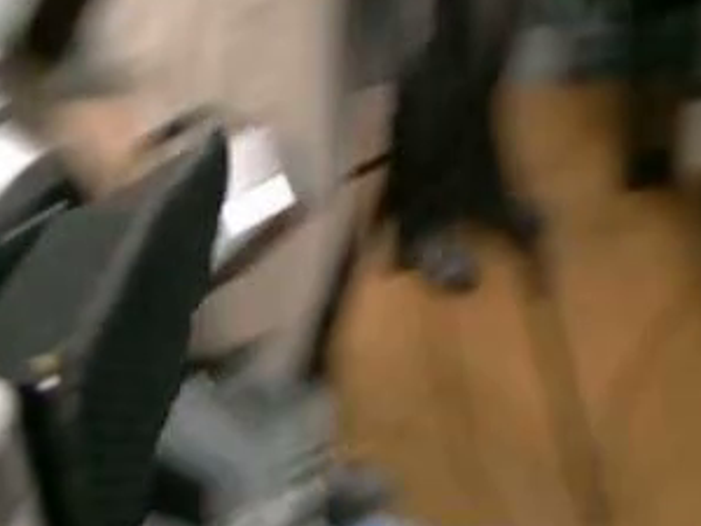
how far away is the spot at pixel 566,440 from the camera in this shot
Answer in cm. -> 140.0 centimeters
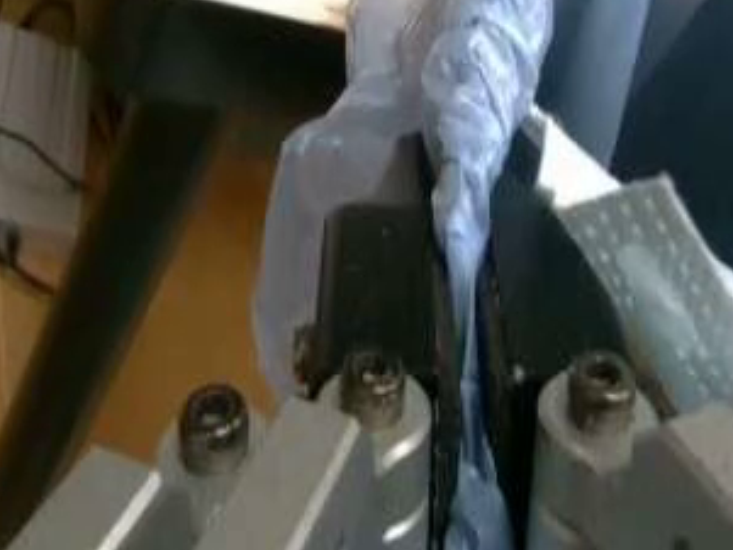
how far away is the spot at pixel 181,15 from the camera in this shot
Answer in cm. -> 23.3 centimeters
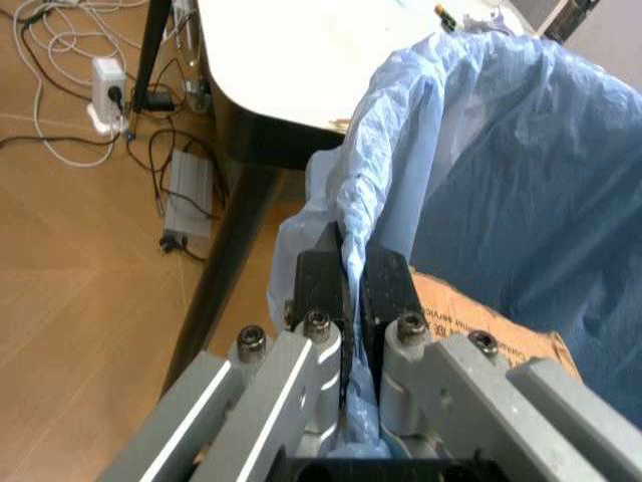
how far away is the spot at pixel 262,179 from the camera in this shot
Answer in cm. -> 32.3 centimeters
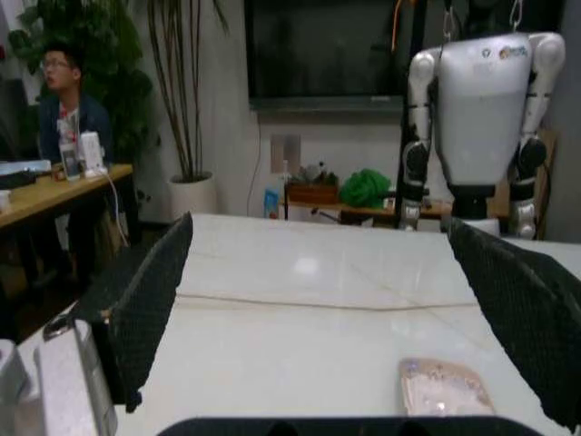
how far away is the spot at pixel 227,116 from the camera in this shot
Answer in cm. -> 239.8 centimeters
